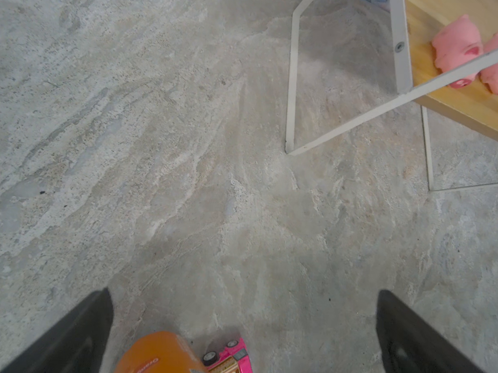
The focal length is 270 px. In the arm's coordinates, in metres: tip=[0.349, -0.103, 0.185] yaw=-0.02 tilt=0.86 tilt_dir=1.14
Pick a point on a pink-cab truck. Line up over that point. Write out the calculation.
Pink-cab truck: pixel (229, 368)
Going straight down, the gripper lands at: (156, 266)
Gap right in the picture ≈ 0.059 m
Gap up in the picture ≈ -0.073 m
Picture right, in the arm's axes = (cos(yaw), sin(yaw)) = (cos(-0.02), sin(-0.02)) = (1.000, -0.020)
Picture up, in the arm's axes = (-sin(yaw), cos(yaw)) = (0.020, 1.000)
Move = gap right × picture right + gap up × picture up = 0.059 × (1.000, -0.020) + (-0.073) × (0.020, 1.000) = (0.058, -0.074) m
New position = tip + move = (0.349, -0.103) + (0.058, -0.074) = (0.407, -0.177) m
Distance to move = √(0.058² + (-0.074)²) = 0.094 m
Lined up before moving (within 0.02 m)? 0.094 ≥ 0.02, so no
